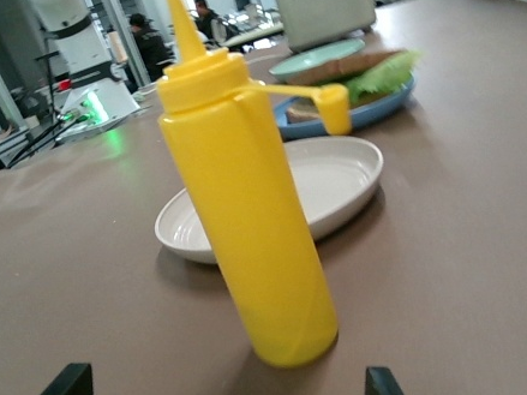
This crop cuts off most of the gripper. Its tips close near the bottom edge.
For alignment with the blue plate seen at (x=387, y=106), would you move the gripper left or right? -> right
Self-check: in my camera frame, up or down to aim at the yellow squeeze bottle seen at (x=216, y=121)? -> up
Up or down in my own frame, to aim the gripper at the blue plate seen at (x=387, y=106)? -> Up.
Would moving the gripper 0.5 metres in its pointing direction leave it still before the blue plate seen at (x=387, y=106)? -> No.
